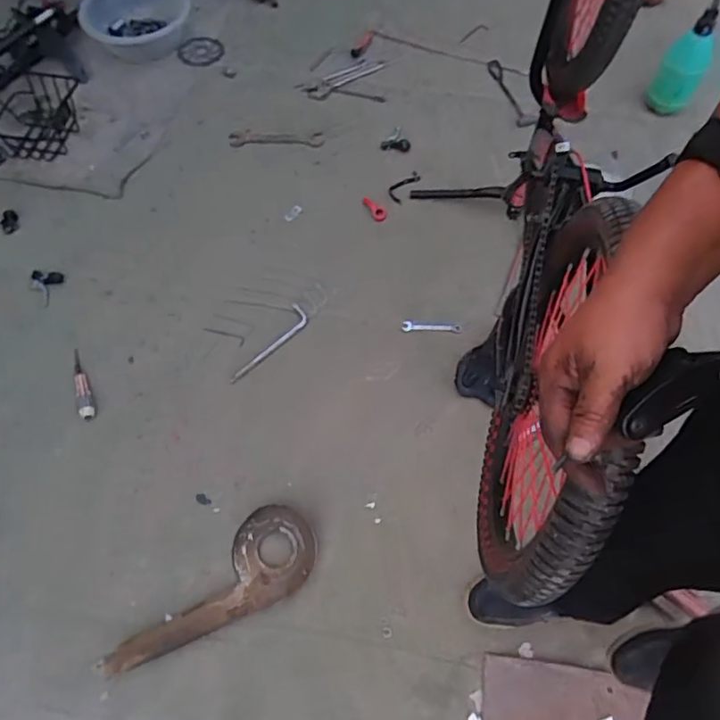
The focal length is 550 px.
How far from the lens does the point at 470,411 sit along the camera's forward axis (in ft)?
3.888

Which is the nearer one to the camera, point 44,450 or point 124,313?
point 44,450

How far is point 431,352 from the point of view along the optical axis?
4.105ft

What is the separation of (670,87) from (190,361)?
1.453 metres

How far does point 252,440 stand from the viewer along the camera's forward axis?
3.750 feet

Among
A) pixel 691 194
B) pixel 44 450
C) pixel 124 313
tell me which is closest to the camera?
pixel 691 194

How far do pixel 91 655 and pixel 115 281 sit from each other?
826mm

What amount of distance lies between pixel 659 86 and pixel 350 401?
1.198 meters

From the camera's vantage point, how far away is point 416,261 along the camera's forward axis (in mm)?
1380

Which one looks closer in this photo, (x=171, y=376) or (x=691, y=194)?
(x=691, y=194)

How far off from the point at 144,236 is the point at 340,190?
0.528 m

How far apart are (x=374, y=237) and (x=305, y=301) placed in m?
0.258

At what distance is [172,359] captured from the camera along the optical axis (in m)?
1.247

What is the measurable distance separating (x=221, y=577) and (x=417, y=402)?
1.753 ft

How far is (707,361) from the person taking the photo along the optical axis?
35.6 centimetres

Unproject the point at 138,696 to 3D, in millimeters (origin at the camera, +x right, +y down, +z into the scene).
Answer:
(-383, 582, 922)

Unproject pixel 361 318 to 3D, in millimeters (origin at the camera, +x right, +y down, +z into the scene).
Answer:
(3, -97, 1316)

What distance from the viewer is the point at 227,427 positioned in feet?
3.813

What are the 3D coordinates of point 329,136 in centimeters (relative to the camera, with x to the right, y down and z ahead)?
(-8.8, -63.7, 157.3)

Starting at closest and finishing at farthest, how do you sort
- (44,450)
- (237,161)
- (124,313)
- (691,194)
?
(691,194) < (44,450) < (124,313) < (237,161)

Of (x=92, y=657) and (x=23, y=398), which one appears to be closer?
(x=92, y=657)

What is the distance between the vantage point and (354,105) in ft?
5.316

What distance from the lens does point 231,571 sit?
1.035 metres
